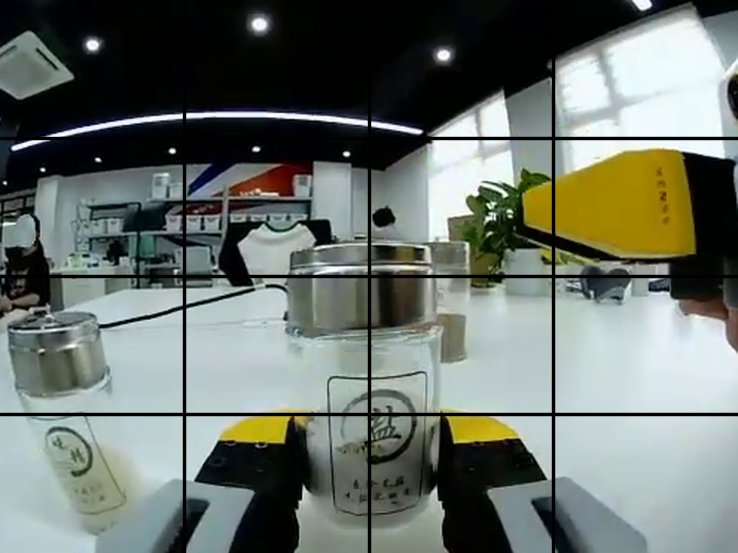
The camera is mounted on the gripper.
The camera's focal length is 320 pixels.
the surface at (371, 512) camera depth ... 7 cm.
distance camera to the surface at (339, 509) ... 8 cm.
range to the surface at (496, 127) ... 290 cm.
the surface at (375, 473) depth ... 8 cm.
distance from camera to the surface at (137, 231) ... 289 cm.
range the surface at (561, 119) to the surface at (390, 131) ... 310 cm.
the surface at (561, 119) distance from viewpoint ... 208 cm.
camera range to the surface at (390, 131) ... 470 cm.
